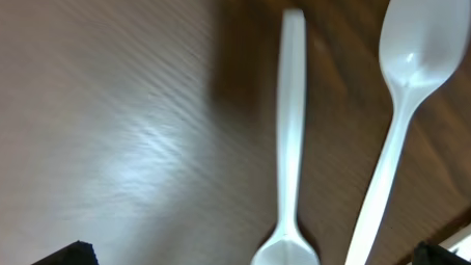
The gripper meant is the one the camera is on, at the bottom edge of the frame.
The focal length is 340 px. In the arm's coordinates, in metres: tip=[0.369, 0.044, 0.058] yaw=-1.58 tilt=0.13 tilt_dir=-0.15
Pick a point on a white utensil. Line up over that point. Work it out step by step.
White utensil: at (285, 261)
Where the gripper would land: (245, 163)
Error right in the image ≈ 0.020 m
Error up in the image ≈ -0.053 m
Image right, in the arm's axes = (cos(yaw), sin(yaw)) = (cos(-1.58), sin(-1.58)) = (-0.009, -1.000)
Image up, in the arm's axes = (-sin(yaw), cos(yaw)) = (1.000, -0.009)
Move = error right × image right + error up × image up = 0.020 × (-0.009, -1.000) + (-0.053) × (1.000, -0.009) = (-0.053, -0.020) m
Goal = tip + move = (0.369, 0.044) + (-0.053, -0.020) = (0.316, 0.024) m
Distance to move = √((-0.053)² + (-0.020)²) = 0.057 m
Lined up before the move (within 0.02 m)? 0.057 ≥ 0.02, so no
